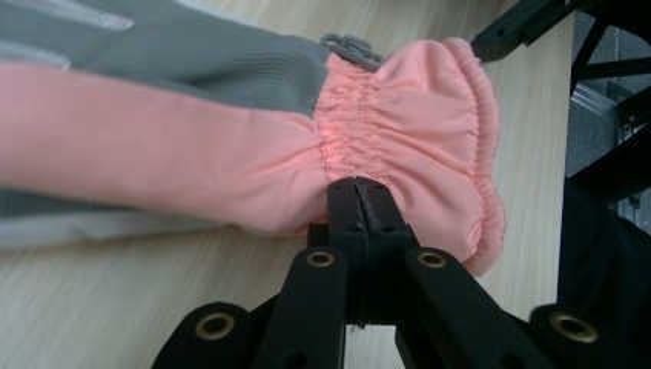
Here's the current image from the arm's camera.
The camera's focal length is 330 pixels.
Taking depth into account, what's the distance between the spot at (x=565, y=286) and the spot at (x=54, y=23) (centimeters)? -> Approximately 35.6 cm.
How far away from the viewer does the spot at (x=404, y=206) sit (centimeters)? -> Looks like 12.3 cm.
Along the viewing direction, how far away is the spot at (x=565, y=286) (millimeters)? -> I'd say 266 mm.
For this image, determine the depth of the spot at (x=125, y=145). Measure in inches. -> Close to 3.7 in.
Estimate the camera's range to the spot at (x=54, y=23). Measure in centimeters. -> 12.3 cm or so.
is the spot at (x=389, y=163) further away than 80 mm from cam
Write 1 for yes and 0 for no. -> 1
